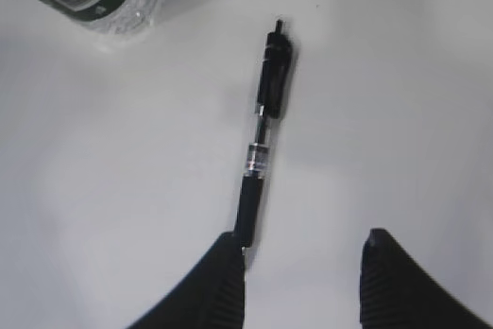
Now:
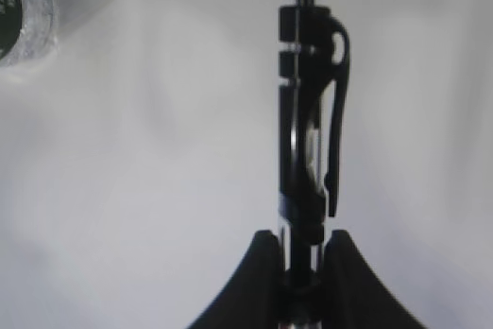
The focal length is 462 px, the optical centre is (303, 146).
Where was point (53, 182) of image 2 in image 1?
[99, 150]
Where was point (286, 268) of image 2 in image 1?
moved
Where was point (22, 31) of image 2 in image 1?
[125, 2]
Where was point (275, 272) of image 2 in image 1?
on the gripper
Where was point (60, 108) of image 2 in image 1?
[133, 83]
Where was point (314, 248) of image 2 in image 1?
moved
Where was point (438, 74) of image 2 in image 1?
out of view
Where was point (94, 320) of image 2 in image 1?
[85, 303]
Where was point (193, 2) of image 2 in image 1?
[284, 15]
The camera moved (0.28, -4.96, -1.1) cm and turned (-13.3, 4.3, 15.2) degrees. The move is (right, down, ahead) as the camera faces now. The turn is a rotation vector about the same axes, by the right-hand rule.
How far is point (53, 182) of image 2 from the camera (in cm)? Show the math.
Same point in image 1: (99, 150)
Lens distortion: small
Corrected for the turn = (99, 150) rotated by (13.3, -4.3, -15.2) degrees = (48, 102)
Parallax in y = 102 - 182 = -80 px
Pixels from centre = 102 - 146 = -44 px
Depth = (focal length * move down - pixels from centre * move ahead) / parallax = (462 * (-4.96) - (-44) * (-1.1)) / (-80) = (-2291.52 - 48.4) / (-80) = -2339.92 / (-80) = 29.2 cm
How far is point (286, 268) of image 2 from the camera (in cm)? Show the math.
Same point in image 1: it moved, so can't triangulate
Estimated depth ≈ 10.9 cm
